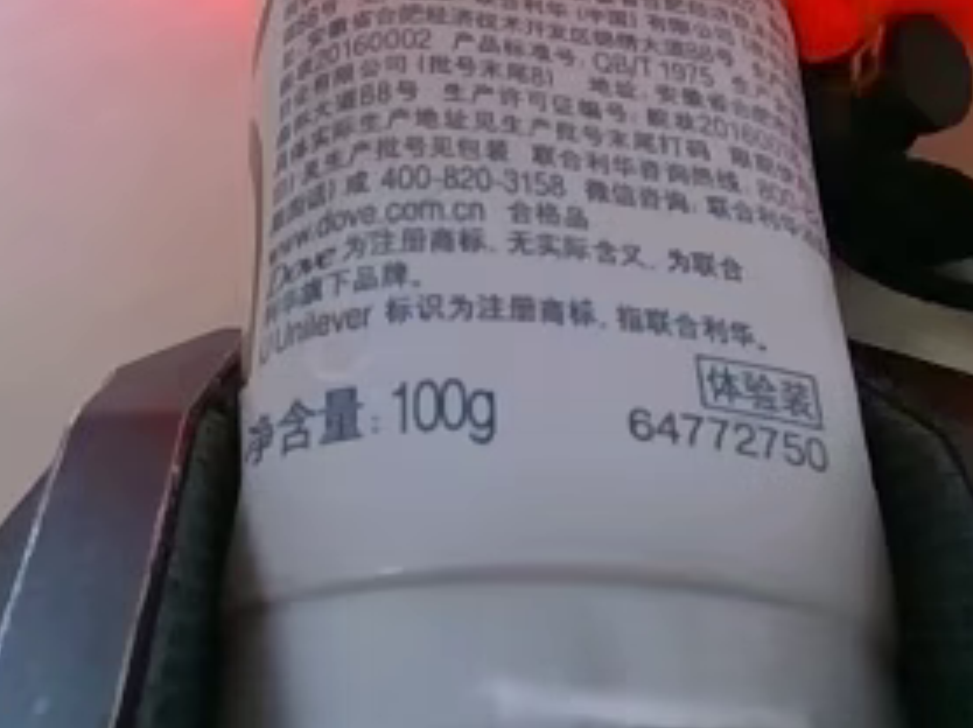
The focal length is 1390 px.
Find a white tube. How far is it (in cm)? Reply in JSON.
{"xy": [561, 691], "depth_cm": 6.5}
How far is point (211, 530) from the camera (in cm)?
7.5
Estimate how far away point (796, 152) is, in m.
0.096
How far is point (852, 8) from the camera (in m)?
0.110
